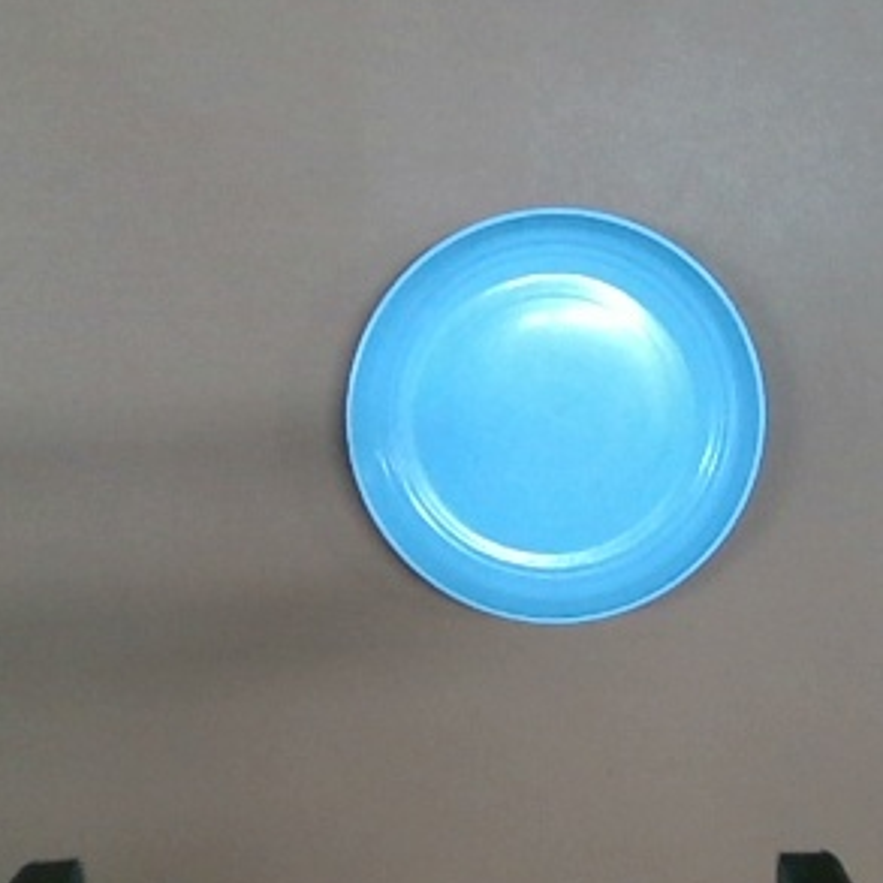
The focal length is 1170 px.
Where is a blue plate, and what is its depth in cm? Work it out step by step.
Pixel: (556, 399)
Endpoints: (348, 415), (763, 415)
Span in pixels = 763 − 348 = 415 px
True span ≈ 19.7 cm
Depth = focal length × true span ÷ span in pixels = 1170 × 19.7 ÷ 415 = 55.5 cm
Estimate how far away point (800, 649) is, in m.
0.591
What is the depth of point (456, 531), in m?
0.574
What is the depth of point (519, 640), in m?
0.590
